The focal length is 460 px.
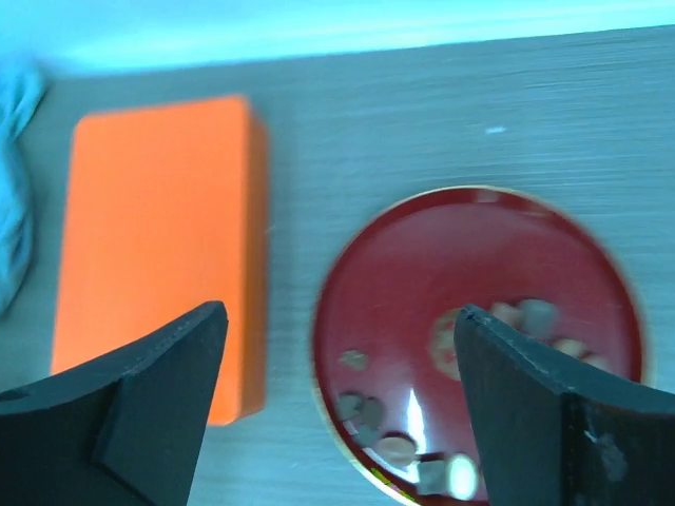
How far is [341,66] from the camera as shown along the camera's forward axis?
20.77 inches

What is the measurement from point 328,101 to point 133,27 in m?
0.253

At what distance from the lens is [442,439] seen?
1.376 ft

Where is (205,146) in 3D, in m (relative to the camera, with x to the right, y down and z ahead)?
(-0.133, -0.108, 0.463)

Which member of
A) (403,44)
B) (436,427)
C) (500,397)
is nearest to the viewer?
(500,397)

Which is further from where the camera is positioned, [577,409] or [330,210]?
[330,210]

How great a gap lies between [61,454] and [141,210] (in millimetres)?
433

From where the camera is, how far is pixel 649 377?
400 millimetres

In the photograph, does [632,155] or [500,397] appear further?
[632,155]

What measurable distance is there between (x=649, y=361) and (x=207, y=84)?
558mm

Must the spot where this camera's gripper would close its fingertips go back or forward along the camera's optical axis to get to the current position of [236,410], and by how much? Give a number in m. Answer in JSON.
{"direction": "forward", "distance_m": 0.255}

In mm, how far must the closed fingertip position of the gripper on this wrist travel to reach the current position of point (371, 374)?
316

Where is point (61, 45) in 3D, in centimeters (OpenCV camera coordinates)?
(-35.1, -26.5, 58.6)

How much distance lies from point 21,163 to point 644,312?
72.6 centimetres

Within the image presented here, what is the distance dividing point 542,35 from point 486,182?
0.578 feet

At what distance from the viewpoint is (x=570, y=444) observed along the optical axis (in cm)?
7.3

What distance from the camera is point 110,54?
593mm

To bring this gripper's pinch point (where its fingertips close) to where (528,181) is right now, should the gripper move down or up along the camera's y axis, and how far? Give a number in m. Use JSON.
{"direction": "up", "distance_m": 0.092}

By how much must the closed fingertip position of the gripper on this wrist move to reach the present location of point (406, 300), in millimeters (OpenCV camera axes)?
(70, 28, 306)

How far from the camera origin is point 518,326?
0.413 m

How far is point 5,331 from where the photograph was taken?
21.64 inches

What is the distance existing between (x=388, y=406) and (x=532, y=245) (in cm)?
21.0

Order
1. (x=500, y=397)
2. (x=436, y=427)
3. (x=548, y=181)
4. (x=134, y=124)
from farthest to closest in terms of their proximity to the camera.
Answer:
(x=134, y=124)
(x=548, y=181)
(x=436, y=427)
(x=500, y=397)

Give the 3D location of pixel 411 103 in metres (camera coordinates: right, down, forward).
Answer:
(0.082, -0.164, 0.500)

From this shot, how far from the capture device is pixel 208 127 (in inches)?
18.38

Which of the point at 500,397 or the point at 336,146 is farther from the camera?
the point at 336,146

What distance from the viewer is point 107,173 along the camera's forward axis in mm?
480
